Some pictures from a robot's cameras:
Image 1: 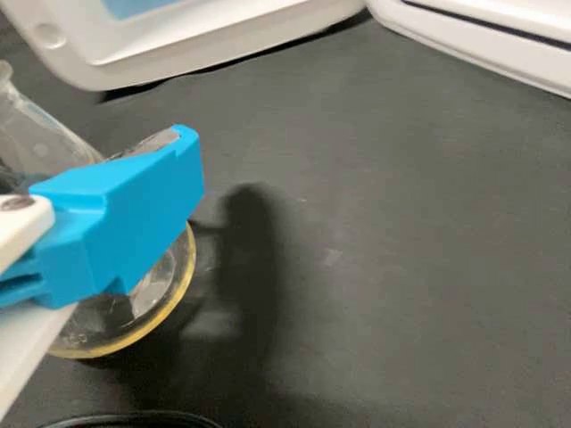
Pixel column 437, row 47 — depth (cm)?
25.2 centimeters.
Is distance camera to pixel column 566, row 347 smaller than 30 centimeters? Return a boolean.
True
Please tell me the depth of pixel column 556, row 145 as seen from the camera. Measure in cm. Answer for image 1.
18.0 centimeters.
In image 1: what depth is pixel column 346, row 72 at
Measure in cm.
26.8 centimeters.
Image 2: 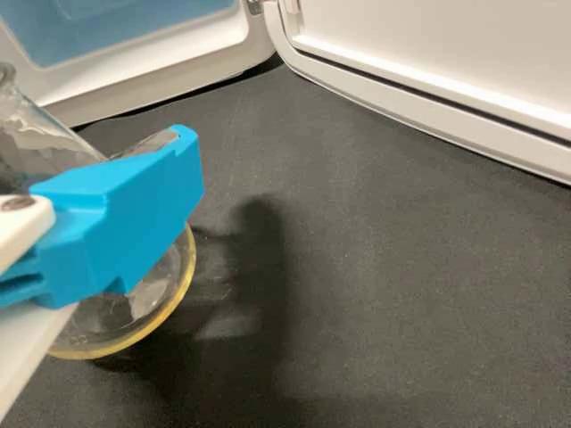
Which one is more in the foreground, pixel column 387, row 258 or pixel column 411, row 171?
Pixel column 387, row 258.
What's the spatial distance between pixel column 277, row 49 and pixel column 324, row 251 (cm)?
19.0 centimeters.
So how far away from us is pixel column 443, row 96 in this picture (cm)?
20.0 centimeters.
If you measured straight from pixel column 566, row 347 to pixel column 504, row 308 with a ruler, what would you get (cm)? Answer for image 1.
2.1 centimeters.
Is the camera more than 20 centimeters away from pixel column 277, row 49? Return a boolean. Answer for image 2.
True
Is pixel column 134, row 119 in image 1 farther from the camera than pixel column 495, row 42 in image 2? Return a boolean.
True
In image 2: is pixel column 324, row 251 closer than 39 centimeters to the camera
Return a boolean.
True
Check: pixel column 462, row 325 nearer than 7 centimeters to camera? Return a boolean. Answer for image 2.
False
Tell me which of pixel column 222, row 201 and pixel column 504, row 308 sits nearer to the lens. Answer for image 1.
Pixel column 504, row 308.
